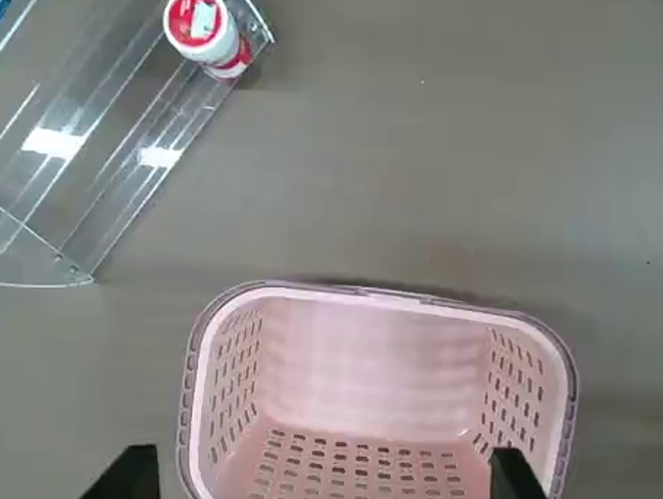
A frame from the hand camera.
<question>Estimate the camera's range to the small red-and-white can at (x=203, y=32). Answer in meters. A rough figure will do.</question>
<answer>Roughly 0.47 meters</answer>
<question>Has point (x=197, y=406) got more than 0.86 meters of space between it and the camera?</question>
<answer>No</answer>
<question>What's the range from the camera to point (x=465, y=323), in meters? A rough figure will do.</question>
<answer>Roughly 0.58 meters</answer>
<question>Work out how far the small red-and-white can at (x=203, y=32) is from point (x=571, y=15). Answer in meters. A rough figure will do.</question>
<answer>Roughly 0.37 meters</answer>
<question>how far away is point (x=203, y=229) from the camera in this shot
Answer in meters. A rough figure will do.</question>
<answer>Roughly 0.60 meters</answer>
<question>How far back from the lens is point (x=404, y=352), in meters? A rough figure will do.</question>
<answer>Roughly 0.59 meters</answer>
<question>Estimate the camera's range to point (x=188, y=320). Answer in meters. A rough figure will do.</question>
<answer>Roughly 0.61 meters</answer>
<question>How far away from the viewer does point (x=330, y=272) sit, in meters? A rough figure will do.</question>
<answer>Roughly 0.60 meters</answer>
